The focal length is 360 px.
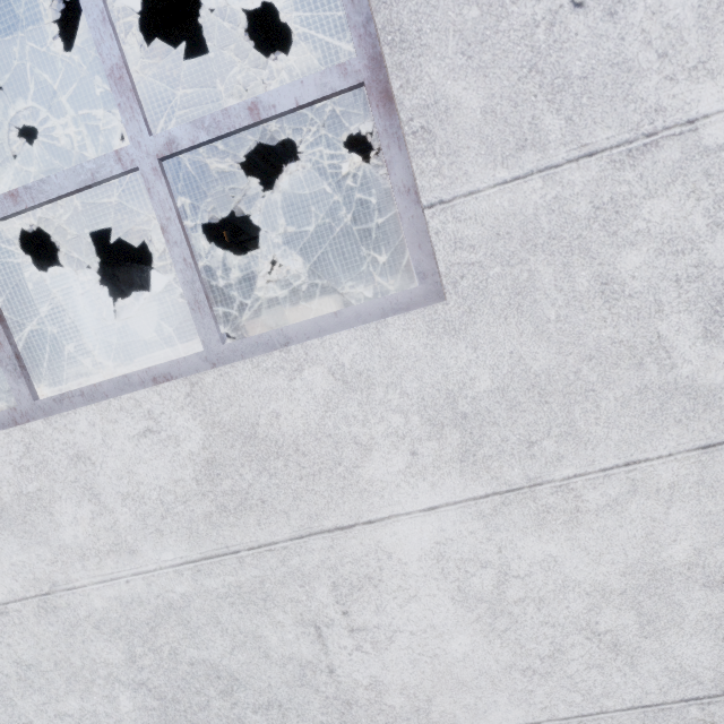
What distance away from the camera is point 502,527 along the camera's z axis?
5.82ft

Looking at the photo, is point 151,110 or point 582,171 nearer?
point 582,171

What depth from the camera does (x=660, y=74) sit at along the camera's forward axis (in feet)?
4.66

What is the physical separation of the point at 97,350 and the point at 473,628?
9.16m

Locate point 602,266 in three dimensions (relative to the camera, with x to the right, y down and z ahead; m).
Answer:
(1.03, -0.41, 1.55)

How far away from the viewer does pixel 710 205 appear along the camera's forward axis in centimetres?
148

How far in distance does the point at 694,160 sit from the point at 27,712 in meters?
4.54

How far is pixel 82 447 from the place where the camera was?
1883 millimetres

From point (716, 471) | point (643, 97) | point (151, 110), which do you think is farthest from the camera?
point (151, 110)

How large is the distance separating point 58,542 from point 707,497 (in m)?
3.30

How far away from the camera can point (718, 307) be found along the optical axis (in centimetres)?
154

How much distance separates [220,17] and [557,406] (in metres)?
4.88

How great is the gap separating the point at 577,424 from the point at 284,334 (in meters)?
1.44

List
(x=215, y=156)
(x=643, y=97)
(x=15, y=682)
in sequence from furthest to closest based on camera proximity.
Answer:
(x=215, y=156) > (x=15, y=682) > (x=643, y=97)

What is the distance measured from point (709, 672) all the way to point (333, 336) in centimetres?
252

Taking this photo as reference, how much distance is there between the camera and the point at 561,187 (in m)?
1.51

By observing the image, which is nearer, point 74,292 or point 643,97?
point 643,97

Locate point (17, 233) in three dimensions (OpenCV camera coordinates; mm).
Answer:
(-6683, -2491, 7023)

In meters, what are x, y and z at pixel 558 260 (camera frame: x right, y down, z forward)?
(0.84, -0.44, 1.56)

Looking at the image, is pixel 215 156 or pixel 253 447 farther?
pixel 215 156

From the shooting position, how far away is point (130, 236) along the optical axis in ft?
33.7

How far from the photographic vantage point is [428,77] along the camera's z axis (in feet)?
4.87

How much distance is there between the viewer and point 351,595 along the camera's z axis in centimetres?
190
